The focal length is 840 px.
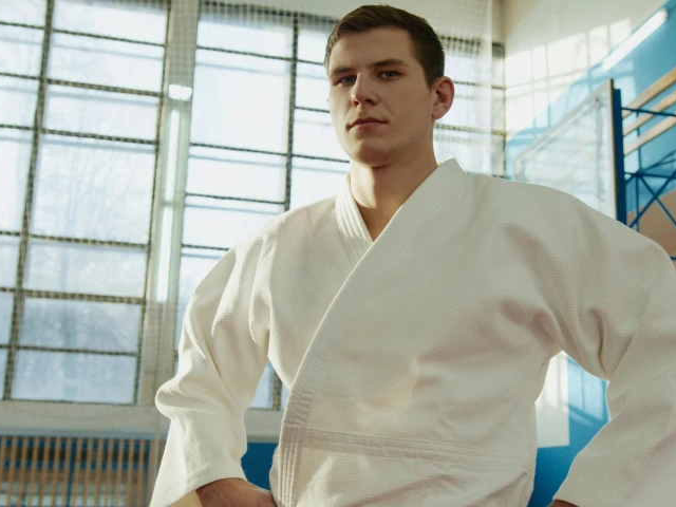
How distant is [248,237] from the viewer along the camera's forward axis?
1238 millimetres

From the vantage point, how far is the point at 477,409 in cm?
95

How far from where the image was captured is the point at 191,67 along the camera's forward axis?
749 cm

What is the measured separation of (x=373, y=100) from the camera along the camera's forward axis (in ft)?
3.57

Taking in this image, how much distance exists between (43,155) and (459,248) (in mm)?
6626

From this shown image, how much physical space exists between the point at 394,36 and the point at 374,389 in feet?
1.56

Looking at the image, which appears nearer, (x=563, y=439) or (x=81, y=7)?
(x=563, y=439)

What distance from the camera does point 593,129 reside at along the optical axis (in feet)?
16.5

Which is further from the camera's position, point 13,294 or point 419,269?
point 13,294

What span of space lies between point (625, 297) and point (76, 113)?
6.86 metres

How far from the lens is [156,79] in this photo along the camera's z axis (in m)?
7.48

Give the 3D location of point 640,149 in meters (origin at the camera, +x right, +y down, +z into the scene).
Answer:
(2.04, -0.70, 5.57)

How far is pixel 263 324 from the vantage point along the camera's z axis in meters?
1.10

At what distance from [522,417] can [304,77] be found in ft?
23.4

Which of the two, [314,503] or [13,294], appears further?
[13,294]

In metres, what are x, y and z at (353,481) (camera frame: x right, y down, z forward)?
(0.02, 0.25, 0.91)

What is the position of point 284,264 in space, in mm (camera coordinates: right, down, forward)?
(-71, 15, 1126)

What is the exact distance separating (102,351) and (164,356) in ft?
1.85

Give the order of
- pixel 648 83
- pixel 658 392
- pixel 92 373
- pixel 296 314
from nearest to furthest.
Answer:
pixel 658 392, pixel 296 314, pixel 648 83, pixel 92 373

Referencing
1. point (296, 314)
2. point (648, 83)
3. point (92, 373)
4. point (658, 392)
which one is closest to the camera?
point (658, 392)

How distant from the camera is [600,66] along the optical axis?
6535 millimetres

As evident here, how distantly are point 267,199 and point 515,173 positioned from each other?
2229mm

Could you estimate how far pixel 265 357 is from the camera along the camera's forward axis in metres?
1.16
